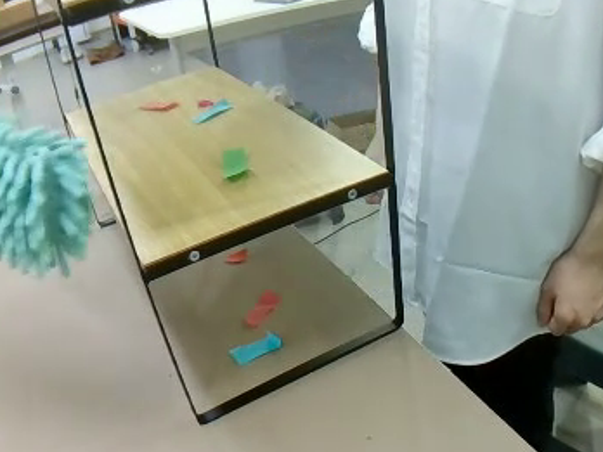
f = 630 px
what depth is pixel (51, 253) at 0.404 meters
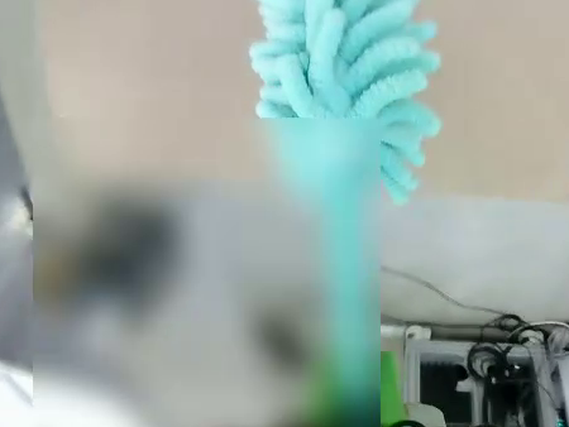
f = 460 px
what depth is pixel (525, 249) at 1.502 meters
